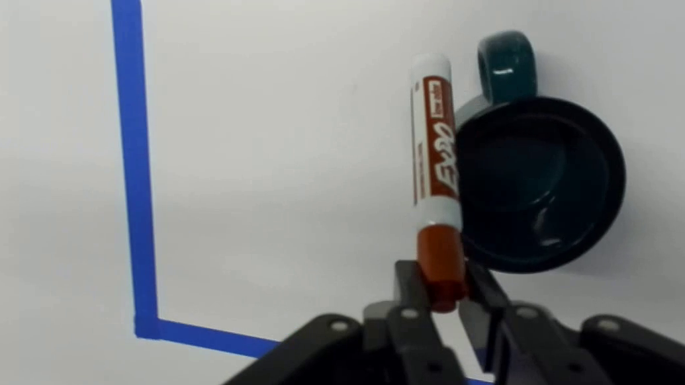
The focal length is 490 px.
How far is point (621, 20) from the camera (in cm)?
30.8
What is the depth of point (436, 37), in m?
0.328
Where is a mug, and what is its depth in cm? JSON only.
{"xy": [540, 186], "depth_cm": 34.1}
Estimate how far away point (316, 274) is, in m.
0.417
